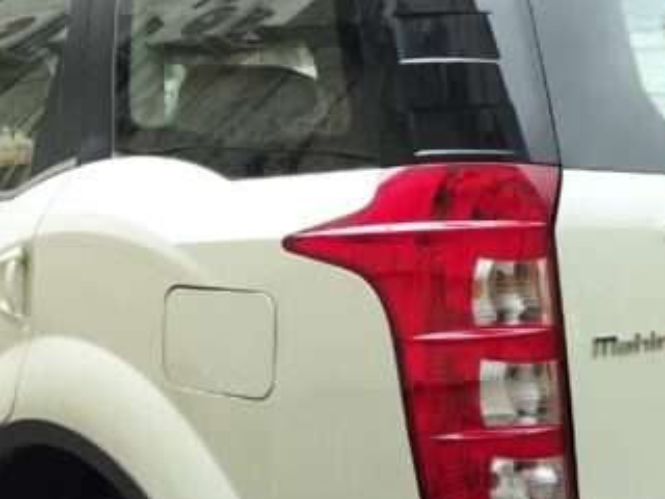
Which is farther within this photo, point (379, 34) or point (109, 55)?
point (109, 55)

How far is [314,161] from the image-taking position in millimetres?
2216

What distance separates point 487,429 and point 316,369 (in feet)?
0.90

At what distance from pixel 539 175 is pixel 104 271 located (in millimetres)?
818

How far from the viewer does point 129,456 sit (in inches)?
91.6

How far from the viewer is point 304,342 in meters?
2.07

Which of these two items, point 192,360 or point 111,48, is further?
point 111,48

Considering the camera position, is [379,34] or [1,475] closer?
[379,34]

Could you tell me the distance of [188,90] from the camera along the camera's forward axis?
256 centimetres

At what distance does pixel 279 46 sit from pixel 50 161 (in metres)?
0.63

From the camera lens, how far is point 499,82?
2.11m

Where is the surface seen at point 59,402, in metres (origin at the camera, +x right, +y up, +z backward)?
(-0.49, -0.28, -2.50)

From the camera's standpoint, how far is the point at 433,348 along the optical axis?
1986mm

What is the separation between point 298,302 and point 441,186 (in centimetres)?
28

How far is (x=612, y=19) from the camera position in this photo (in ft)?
7.34

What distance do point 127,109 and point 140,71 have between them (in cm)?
8

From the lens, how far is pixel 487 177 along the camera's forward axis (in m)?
2.04

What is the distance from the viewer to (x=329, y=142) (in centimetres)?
221

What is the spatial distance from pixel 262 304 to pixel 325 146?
0.28 metres

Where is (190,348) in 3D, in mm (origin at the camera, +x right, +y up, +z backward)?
(-231, -161, -2247)

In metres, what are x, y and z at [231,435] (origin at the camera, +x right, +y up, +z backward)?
(-0.16, -0.29, -2.17)
